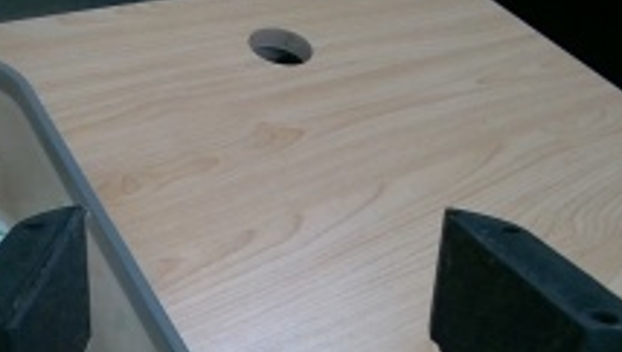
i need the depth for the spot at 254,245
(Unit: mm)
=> 339 millimetres
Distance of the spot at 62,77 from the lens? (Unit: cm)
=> 39.6 centimetres
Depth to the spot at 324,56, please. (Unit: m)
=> 0.491 metres
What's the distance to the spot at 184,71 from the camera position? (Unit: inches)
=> 17.1 inches
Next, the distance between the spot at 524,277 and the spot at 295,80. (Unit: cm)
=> 38.6 centimetres
